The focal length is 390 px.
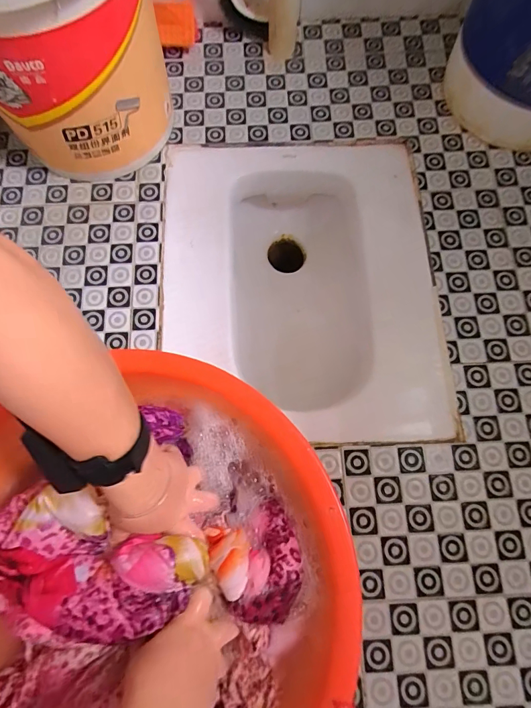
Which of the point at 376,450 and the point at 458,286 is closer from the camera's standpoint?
the point at 376,450

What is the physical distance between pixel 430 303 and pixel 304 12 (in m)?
0.60

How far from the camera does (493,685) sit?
0.45 m

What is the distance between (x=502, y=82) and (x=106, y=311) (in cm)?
68.3

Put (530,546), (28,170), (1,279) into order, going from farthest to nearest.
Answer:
1. (28,170)
2. (530,546)
3. (1,279)

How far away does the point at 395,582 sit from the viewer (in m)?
0.48

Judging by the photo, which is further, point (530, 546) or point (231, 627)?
point (530, 546)

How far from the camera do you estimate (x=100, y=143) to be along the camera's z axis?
57.7 centimetres

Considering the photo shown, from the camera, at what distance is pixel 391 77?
0.71 m

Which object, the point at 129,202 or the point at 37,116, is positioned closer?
the point at 37,116

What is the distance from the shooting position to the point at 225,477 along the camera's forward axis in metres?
0.43

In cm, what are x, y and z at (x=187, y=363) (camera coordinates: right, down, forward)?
(-8.2, 1.0, 40.7)

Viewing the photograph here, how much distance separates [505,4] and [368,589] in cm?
78.1

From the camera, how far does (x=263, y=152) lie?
2.193 feet

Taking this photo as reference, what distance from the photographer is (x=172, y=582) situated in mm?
368

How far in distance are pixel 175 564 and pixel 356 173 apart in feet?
2.09

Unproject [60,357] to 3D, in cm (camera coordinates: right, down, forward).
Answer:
(-12.2, 0.2, 22.9)

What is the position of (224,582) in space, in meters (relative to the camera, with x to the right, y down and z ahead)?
(-0.040, 0.220, 0.373)

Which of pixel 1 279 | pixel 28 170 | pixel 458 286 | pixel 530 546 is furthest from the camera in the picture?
pixel 28 170

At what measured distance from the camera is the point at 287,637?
385 mm

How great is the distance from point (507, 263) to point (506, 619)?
0.49 m

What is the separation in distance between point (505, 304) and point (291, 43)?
0.62 meters

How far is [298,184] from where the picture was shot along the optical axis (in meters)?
0.69
